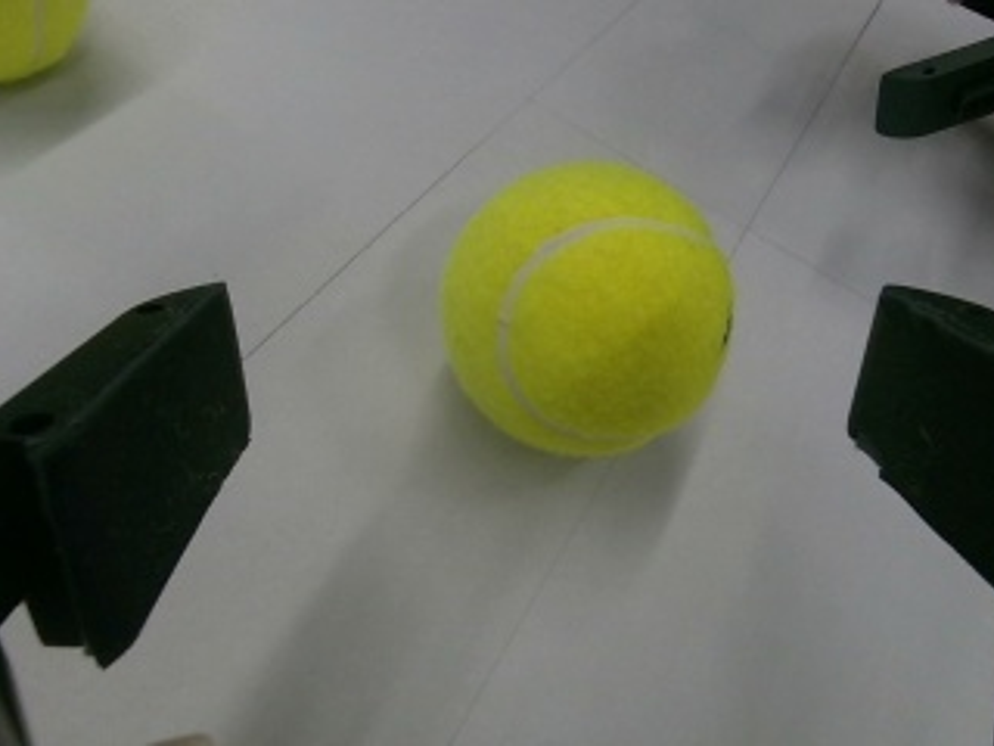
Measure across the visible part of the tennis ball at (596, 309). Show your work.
Physical size ≈ 6.1 cm
Edges: (442, 309), (731, 309)
Size in pixels = 731 - 442 = 289 px
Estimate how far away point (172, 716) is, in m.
0.127
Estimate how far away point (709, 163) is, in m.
0.254
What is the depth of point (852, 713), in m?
0.156
